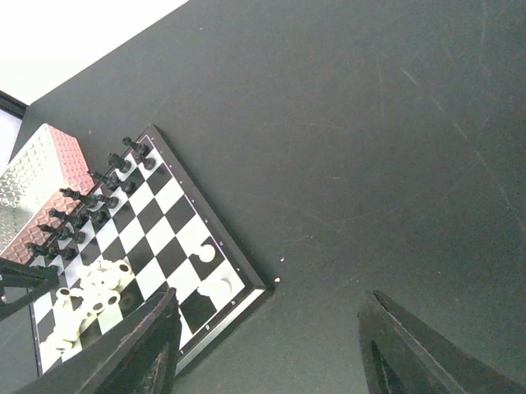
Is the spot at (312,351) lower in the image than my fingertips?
yes
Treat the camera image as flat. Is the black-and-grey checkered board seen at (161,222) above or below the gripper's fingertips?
above
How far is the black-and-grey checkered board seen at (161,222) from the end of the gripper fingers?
around 27.1 cm
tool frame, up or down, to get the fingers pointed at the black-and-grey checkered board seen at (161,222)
down
